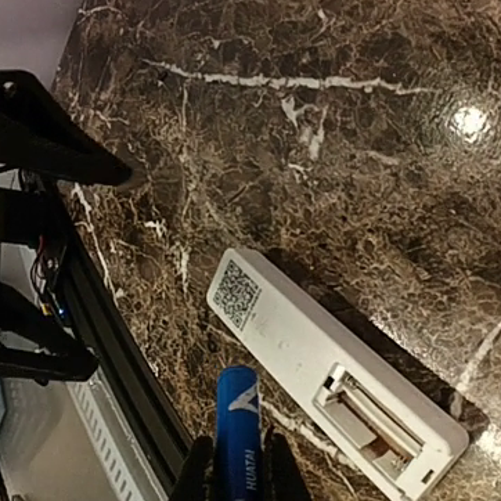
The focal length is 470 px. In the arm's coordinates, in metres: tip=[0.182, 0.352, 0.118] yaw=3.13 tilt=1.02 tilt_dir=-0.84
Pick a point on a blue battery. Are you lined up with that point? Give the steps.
Blue battery: at (240, 440)
Where the gripper would land if it went straight down: (446, 389)
Offset right in the image ~ 0.004 m
Offset up in the image ~ 0.005 m (measured parallel to the ground, though from here the point appears below the landing spot)
Image right, in the arm's axes = (cos(yaw), sin(yaw)) = (cos(3.13), sin(3.13)) = (-1.000, 0.012)
Image up, in the arm's axes = (-sin(yaw), cos(yaw)) = (-0.012, -1.000)
Move = offset right * image right + offset up * image up = 0.004 * (-1.000, 0.012) + 0.005 * (-0.012, -1.000) = (-0.004, -0.005) m
New position = tip + move = (0.182, 0.352) + (-0.004, -0.005) = (0.178, 0.347) m
Distance to move = sqrt((-0.004)**2 + (-0.005)**2) = 0.006 m
Lined up (within 0.02 m)? 0.006 < 0.02, so yes
